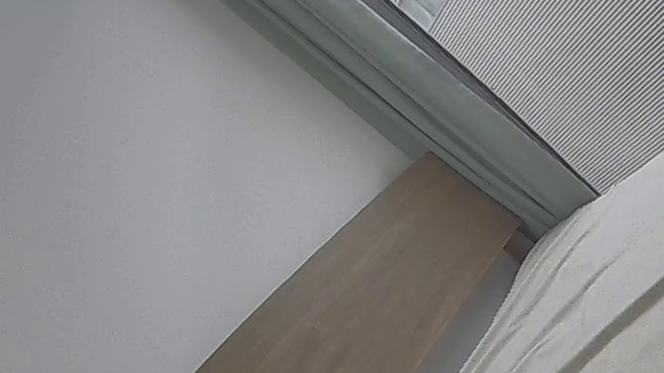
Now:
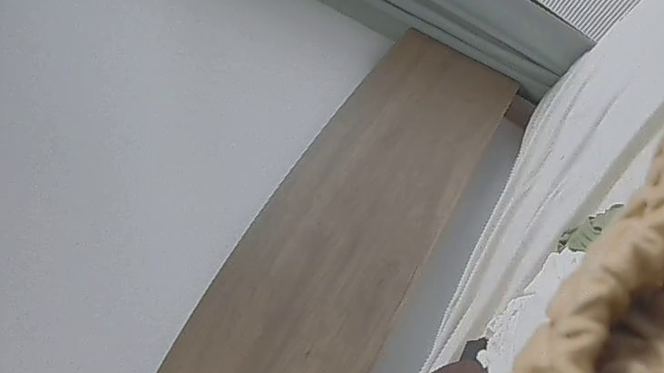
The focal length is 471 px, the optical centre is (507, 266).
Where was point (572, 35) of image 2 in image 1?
[577, 184]
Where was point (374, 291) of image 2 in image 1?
out of view
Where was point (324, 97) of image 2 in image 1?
[339, 204]
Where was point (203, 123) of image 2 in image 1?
[222, 207]
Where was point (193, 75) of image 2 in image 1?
[222, 158]
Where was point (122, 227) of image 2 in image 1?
[127, 290]
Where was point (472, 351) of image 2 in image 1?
out of view
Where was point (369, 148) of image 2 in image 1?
[373, 263]
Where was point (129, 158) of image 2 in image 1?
[146, 224]
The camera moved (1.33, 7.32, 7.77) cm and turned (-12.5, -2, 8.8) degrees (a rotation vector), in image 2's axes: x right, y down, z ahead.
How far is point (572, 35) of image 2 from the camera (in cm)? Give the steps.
In image 1: (577, 184)
Lens distortion: too large to triangulate
Depth by eye ≈ 122.4 cm
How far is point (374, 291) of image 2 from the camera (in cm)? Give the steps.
In image 1: out of view, so can't triangulate
Depth by eye ≈ 103.1 cm
